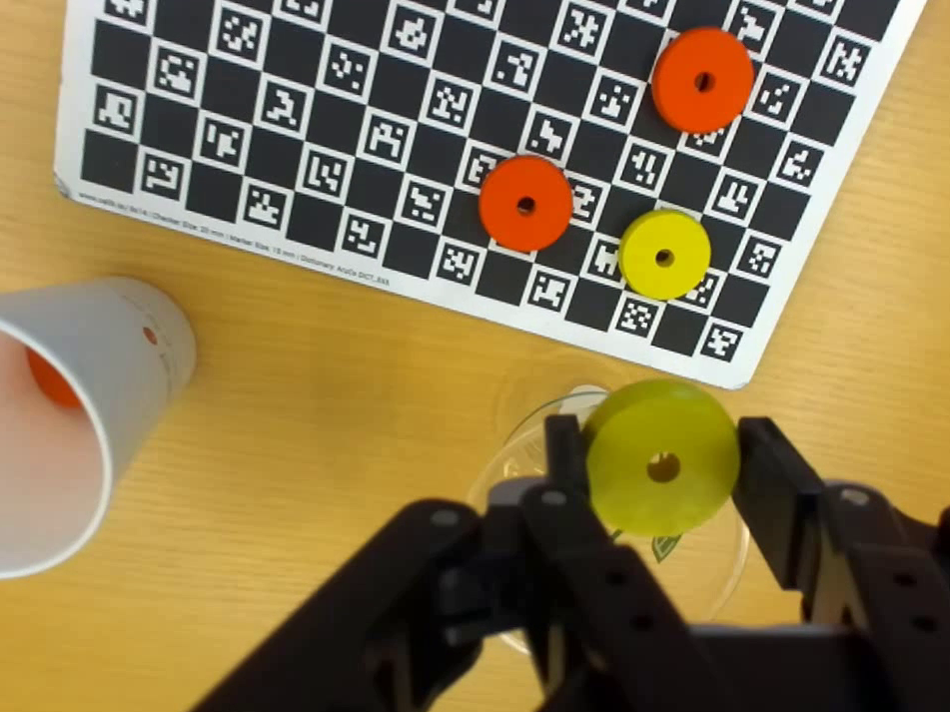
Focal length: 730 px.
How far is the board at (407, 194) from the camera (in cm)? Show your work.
Physical span ≈ 30.8 cm
Edges: (65, 194), (835, 194)
Apparent span = 835 - 65 = 770 px
Depth = focal length * physical span / apparent span = 730 * 30.8 / 770 = 29.2 cm
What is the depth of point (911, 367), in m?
0.340
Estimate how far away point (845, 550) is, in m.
0.105
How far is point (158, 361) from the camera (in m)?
0.270
